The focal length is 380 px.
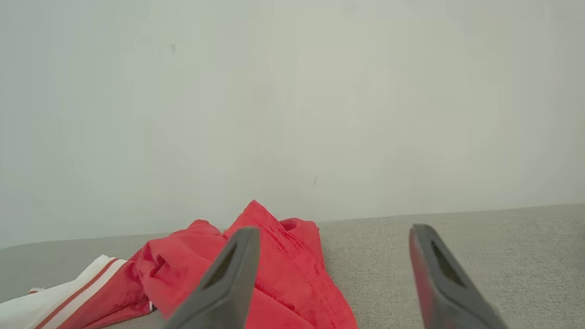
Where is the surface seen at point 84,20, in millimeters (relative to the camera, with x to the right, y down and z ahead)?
(-335, -233, 675)

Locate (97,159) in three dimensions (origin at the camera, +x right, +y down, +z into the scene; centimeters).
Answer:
(-36.0, -0.7, 75.6)

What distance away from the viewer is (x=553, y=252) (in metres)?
0.310

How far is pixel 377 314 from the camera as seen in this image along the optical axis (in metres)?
0.280

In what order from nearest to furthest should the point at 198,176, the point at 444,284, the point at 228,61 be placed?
the point at 444,284 < the point at 228,61 < the point at 198,176

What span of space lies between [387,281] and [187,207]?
1.661 feet

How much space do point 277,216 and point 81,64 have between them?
420 mm

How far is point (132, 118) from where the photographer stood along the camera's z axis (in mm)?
707

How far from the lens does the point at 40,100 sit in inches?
29.48

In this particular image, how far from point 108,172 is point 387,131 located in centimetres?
52.7

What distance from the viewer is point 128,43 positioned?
664mm

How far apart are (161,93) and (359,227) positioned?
422 millimetres

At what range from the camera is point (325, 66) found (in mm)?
588

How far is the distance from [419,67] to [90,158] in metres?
0.614

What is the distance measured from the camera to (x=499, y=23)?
504 millimetres

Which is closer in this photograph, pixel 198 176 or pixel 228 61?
pixel 228 61

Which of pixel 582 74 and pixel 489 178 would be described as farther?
pixel 489 178

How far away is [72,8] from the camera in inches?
26.57

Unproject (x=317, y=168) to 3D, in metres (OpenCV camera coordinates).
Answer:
(0.042, 0.008, 0.644)

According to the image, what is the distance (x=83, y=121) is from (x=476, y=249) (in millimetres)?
696

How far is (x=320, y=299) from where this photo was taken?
0.919 feet

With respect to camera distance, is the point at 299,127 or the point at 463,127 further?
the point at 299,127

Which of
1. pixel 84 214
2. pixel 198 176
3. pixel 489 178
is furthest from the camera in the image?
pixel 84 214
